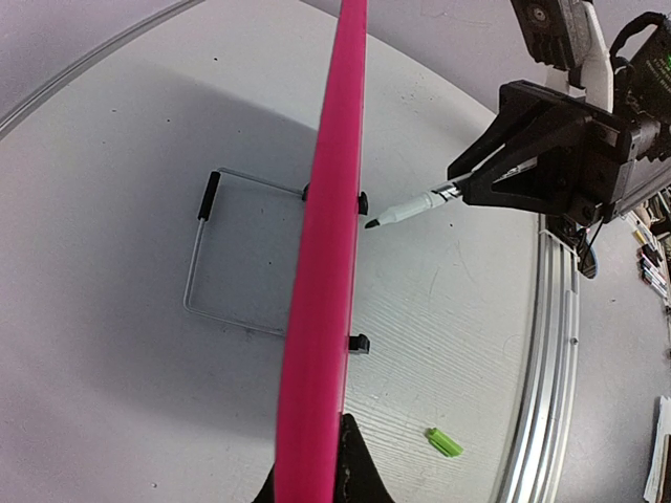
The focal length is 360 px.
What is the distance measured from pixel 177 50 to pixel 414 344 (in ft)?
1.649

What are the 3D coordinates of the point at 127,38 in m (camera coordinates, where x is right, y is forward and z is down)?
(-0.306, 0.427, -0.318)

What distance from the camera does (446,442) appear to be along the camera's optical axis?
30.4cm

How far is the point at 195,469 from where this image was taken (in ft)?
0.774

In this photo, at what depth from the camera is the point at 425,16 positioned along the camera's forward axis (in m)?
0.577

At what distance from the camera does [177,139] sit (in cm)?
37.0

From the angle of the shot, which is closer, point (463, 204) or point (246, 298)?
point (246, 298)

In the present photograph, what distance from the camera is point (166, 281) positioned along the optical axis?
0.299 meters

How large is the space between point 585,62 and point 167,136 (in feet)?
1.301

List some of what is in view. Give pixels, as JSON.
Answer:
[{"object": "wire stand", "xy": [210, 196]}]

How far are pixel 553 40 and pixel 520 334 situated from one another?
0.372m

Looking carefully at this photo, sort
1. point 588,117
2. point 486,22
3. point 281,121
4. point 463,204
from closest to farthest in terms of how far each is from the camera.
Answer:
1. point 588,117
2. point 281,121
3. point 463,204
4. point 486,22

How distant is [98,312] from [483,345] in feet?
1.328

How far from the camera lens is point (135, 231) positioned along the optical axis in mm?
309

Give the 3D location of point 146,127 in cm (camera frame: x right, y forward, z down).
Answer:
(-20.9, 36.4, -13.7)

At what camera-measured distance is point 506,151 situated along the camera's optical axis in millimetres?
167

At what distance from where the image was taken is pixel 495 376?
36.5 centimetres
